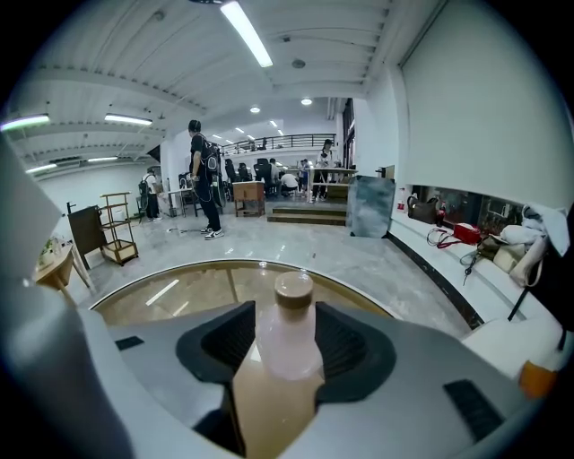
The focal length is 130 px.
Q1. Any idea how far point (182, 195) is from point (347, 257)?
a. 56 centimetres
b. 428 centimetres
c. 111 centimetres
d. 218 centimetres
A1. b

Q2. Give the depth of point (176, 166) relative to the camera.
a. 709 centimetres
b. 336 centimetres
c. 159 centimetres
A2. b

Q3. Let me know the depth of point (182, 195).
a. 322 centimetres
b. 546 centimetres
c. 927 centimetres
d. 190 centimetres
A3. a

